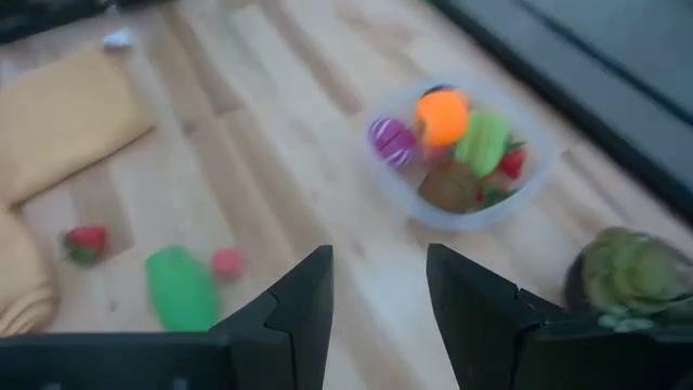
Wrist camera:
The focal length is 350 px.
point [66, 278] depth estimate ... 33.4 centimetres.
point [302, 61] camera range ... 47.9 centimetres.
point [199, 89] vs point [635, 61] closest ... Point [199, 89].
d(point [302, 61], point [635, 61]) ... 170.9 centimetres.
